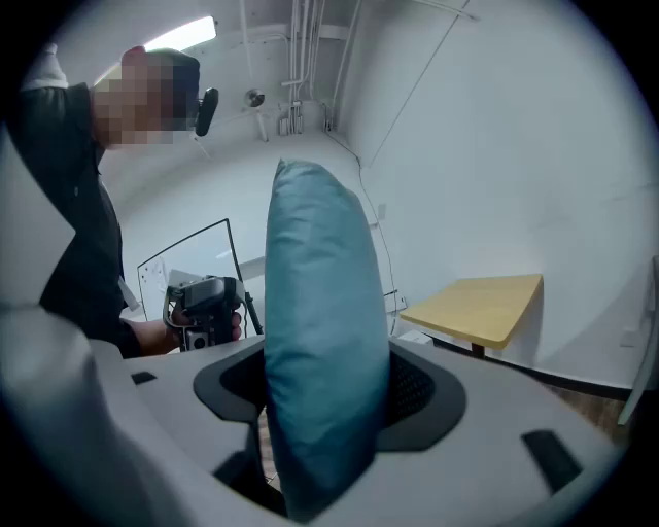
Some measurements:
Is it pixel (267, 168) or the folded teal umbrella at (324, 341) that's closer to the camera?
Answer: The folded teal umbrella at (324, 341) is closest.
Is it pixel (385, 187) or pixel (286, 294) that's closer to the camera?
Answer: Pixel (286, 294) is closest.
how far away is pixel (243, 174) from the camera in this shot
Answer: About 1.56 m from the camera.
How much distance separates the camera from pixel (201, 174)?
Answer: 1.49 m from the camera.
